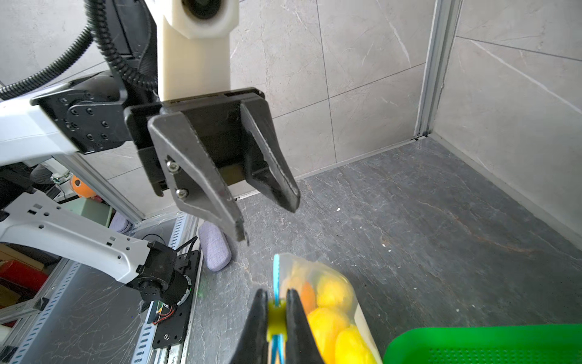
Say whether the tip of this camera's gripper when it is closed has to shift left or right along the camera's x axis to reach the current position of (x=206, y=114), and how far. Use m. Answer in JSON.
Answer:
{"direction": "left", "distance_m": 0.051}

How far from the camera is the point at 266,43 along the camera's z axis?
48.0cm

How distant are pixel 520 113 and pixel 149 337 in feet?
2.818

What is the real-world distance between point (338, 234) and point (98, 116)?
0.449 metres

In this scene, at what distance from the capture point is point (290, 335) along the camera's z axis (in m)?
0.067

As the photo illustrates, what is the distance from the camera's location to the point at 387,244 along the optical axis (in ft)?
1.390

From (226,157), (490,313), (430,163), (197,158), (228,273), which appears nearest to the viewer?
(197,158)

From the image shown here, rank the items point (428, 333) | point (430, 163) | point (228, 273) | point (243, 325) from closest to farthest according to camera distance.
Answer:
point (428, 333)
point (243, 325)
point (228, 273)
point (430, 163)

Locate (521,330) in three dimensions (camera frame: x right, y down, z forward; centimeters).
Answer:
(26.4, 15.1, 22.4)

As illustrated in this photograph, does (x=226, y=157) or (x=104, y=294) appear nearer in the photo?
(x=226, y=157)

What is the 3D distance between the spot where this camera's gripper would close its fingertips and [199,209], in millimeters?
72

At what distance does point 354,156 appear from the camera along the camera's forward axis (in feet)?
2.264

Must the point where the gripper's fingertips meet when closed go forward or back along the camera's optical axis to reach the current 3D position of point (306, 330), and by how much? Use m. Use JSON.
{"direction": "back", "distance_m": 0.027}

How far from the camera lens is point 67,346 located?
0.476m

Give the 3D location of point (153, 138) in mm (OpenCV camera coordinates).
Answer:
(-77, -24, 122)

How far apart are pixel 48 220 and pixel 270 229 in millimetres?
403

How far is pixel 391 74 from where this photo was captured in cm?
54.8

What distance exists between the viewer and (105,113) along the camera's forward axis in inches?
7.23

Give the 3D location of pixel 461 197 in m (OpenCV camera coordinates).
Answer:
(0.398, 0.031, 0.446)

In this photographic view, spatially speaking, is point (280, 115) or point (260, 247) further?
point (280, 115)

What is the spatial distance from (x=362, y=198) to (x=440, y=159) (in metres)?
0.232

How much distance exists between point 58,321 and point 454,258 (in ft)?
3.085

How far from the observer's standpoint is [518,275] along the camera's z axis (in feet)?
1.085

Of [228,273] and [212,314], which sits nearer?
[212,314]

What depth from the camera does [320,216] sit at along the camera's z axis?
0.523 m

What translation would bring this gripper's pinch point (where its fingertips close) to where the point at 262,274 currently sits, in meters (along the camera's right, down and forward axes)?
(-0.043, 0.143, 0.364)

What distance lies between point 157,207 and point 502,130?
976mm
